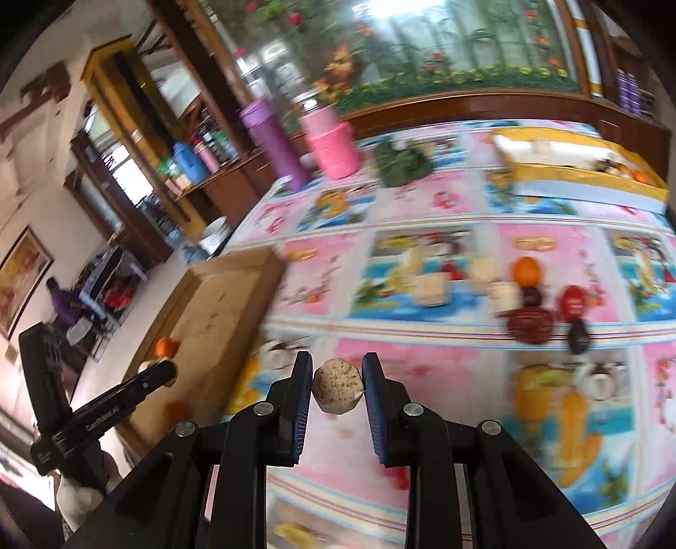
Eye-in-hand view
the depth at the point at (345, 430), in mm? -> Approx. 167 millimetres.
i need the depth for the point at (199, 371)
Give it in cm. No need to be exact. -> Approx. 26 centimetres.
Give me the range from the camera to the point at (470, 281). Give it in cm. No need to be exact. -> Approx. 20 centimetres.
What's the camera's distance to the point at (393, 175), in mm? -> Approx. 382 millimetres.
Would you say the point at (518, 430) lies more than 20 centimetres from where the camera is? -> No.
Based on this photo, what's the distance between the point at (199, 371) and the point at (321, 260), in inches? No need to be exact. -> Approx. 8 inches.
